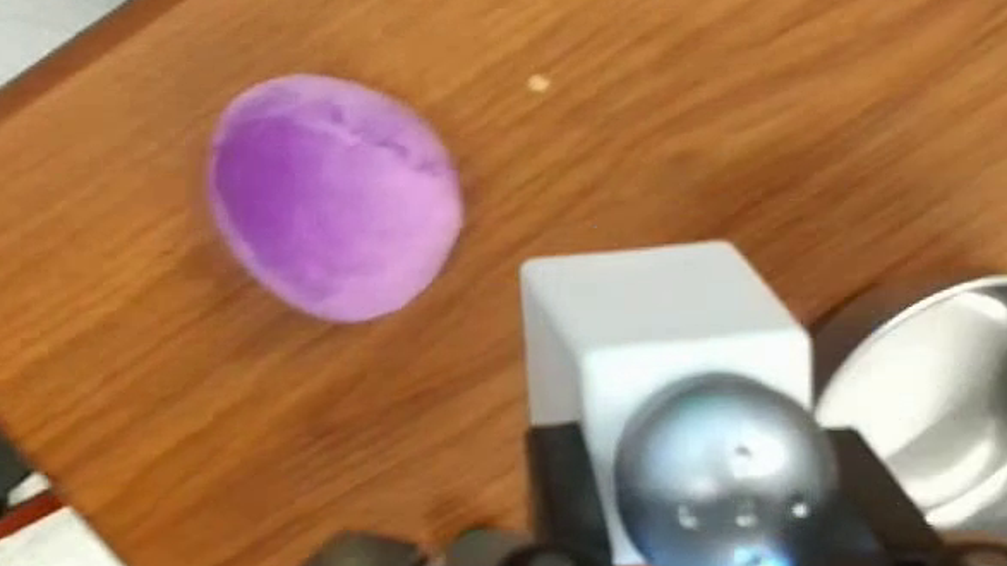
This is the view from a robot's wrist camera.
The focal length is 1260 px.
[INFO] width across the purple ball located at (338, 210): 7 centimetres
